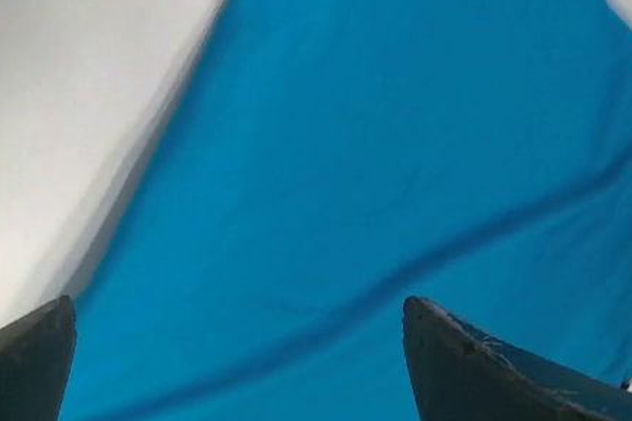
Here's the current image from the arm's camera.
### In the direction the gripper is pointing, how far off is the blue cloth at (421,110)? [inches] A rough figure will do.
7

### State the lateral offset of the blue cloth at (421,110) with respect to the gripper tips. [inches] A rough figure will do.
4 right

